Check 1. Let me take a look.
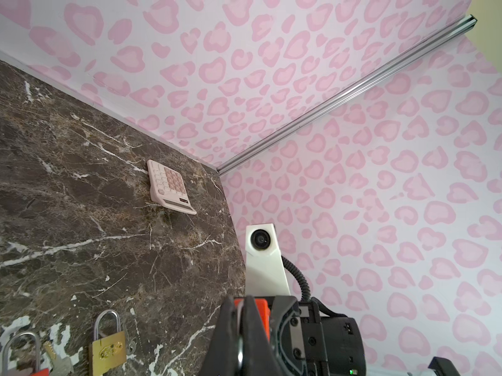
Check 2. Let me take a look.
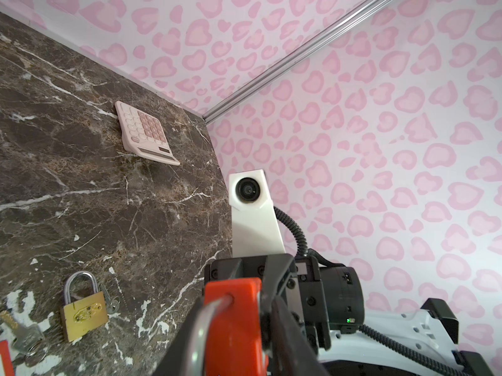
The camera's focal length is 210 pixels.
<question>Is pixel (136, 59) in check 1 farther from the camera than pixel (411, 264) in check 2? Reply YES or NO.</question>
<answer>NO</answer>
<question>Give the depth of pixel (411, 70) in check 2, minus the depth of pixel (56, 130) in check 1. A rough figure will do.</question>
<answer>0.29 m</answer>
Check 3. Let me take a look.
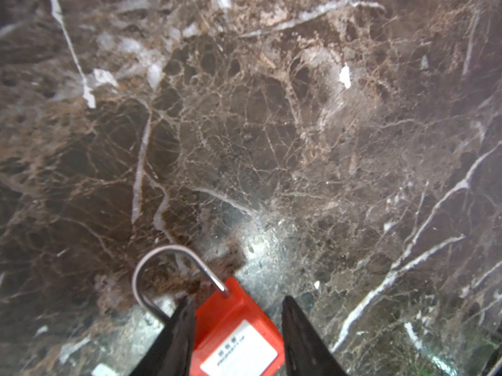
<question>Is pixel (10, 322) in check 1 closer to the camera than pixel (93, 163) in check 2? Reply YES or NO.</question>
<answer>YES</answer>
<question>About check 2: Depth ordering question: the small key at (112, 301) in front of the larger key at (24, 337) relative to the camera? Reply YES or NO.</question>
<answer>NO</answer>
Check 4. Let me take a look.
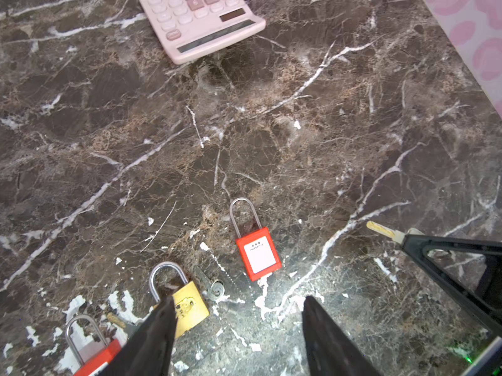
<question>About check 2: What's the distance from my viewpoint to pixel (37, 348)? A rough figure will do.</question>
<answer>roughly 0.22 m</answer>
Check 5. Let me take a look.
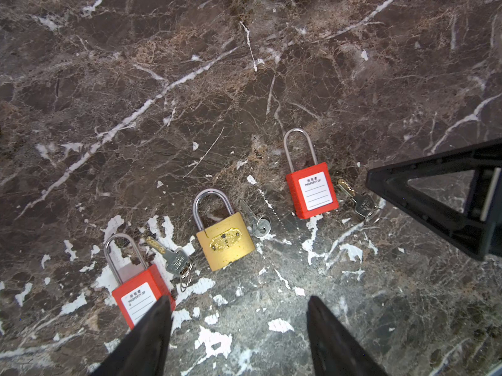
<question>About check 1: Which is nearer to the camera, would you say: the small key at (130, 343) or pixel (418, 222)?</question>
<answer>the small key at (130, 343)</answer>
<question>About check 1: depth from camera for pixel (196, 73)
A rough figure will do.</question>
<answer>roughly 0.52 m</answer>
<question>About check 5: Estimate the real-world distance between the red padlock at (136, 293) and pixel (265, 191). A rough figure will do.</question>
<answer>roughly 0.15 m</answer>
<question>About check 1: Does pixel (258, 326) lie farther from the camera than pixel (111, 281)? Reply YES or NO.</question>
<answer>NO</answer>
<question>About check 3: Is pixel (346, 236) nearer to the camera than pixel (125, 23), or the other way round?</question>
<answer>pixel (125, 23)</answer>
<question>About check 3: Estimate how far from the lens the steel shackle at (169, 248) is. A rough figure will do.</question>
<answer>roughly 0.10 m</answer>
